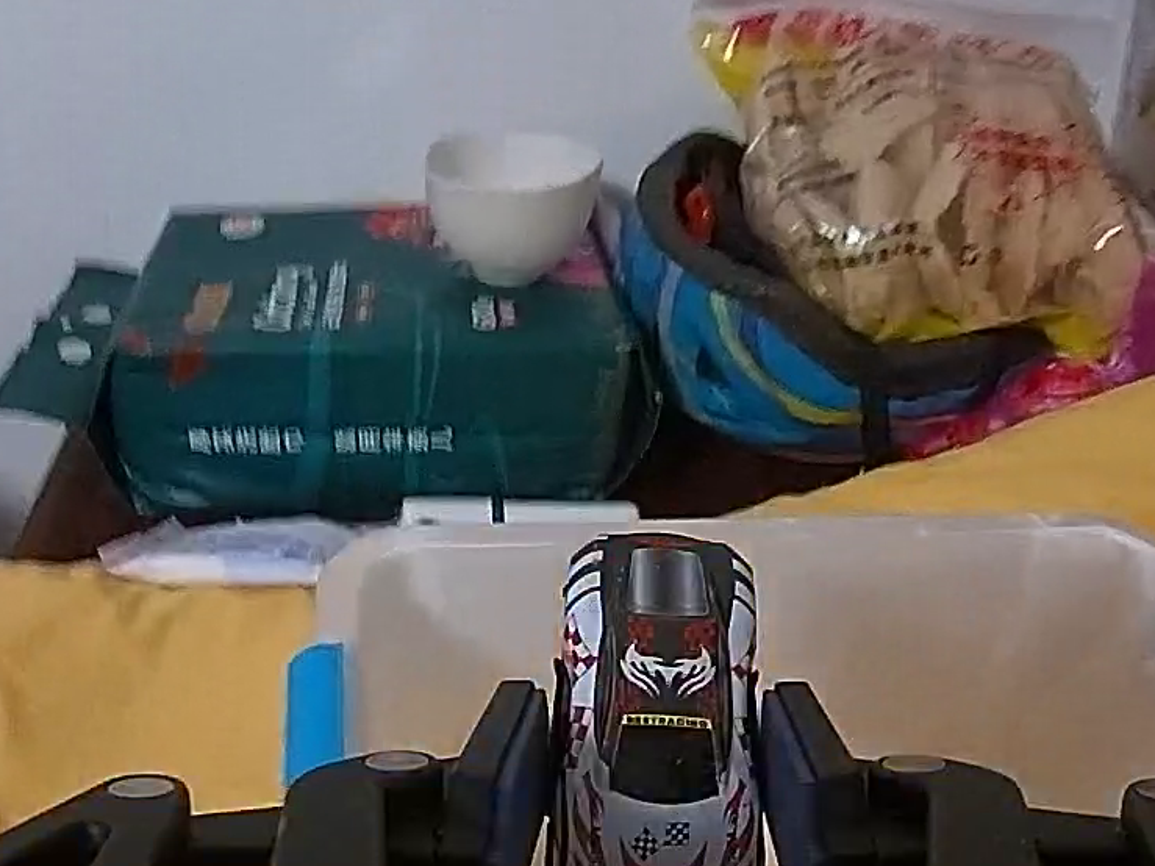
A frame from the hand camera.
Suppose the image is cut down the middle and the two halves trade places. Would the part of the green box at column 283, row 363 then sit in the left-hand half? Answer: no
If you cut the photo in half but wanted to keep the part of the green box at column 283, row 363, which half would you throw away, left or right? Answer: right
